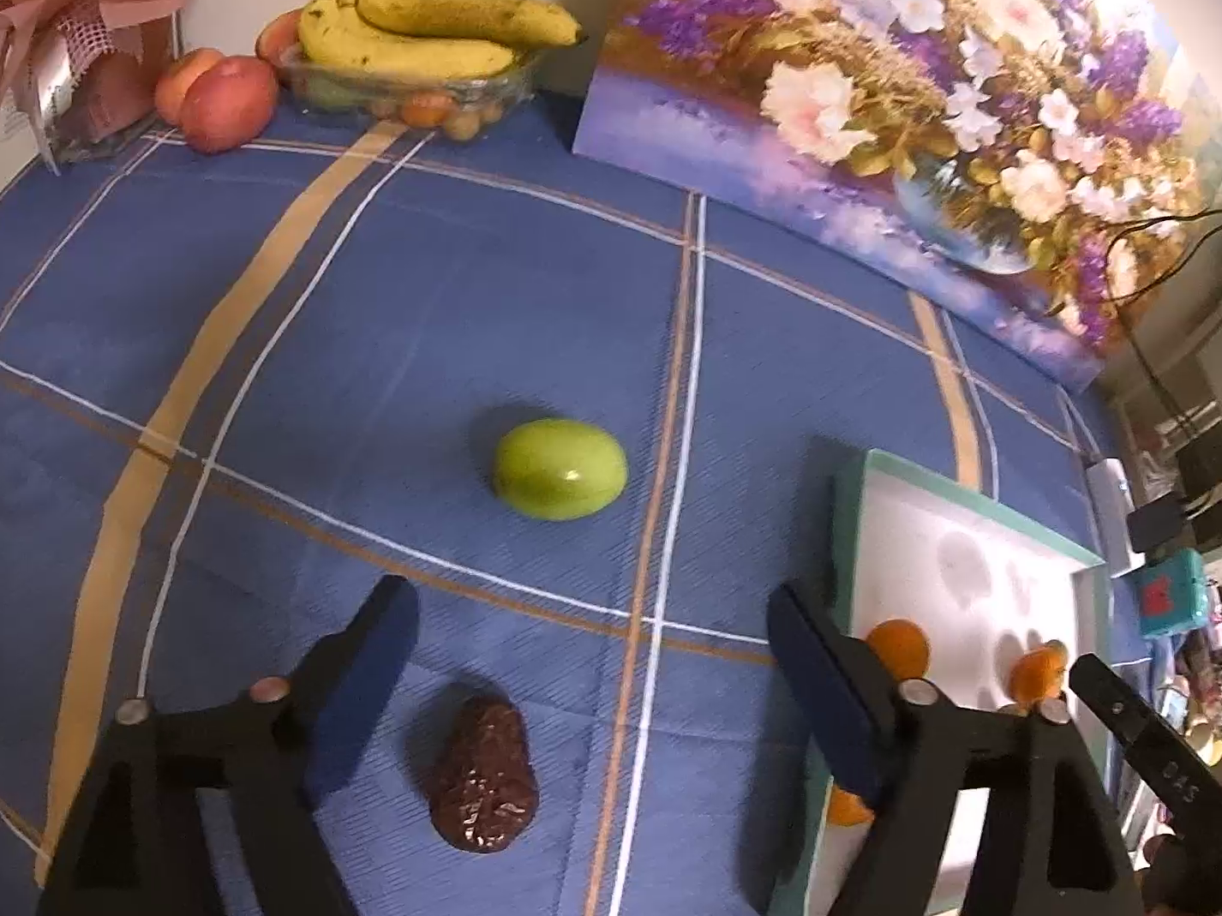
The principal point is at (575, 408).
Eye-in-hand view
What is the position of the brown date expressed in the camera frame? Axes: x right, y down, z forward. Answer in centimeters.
(-3.2, 10.8, 13.4)
